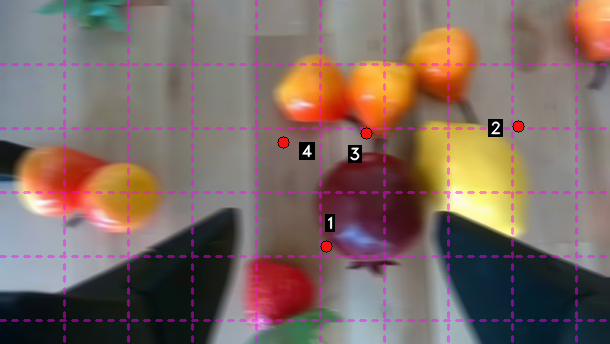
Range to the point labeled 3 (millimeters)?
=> Maybe 176 millimetres.
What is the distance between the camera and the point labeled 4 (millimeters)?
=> Close to 175 millimetres.
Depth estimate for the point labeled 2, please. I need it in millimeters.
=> It's about 180 millimetres away.
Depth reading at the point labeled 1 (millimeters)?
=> About 170 millimetres from the camera.
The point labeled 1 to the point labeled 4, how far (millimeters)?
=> Around 57 millimetres, point to point.
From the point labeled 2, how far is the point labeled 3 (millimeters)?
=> Straight line: 84 millimetres.
